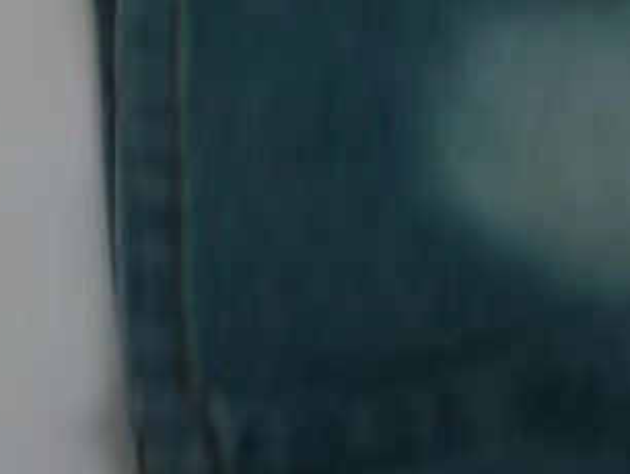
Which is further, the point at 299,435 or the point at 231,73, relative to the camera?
the point at 231,73

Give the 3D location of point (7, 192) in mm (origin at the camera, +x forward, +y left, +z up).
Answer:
(318, 78, 11)

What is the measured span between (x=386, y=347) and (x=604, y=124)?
0.288 ft

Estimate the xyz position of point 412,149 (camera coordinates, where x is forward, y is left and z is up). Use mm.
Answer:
(326, -25, 23)

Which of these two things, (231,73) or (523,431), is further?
(231,73)

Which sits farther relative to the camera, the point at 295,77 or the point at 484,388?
the point at 295,77

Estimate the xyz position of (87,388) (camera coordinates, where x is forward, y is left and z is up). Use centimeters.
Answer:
(28.9, 5.3, -3.5)

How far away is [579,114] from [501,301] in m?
0.06

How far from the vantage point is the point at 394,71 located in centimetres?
34.0

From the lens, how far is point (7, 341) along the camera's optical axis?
0.29 meters

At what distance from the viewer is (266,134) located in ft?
1.07

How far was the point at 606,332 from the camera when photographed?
270mm

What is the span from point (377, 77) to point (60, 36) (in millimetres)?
89

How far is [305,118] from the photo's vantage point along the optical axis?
1.084ft

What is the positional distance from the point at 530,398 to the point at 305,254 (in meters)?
0.07

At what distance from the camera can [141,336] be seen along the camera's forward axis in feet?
0.96

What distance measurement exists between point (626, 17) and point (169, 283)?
14.8cm

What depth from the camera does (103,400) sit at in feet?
0.94

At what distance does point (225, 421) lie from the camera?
27.6 cm

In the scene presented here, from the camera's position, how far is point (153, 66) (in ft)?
1.11

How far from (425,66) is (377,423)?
0.11 meters
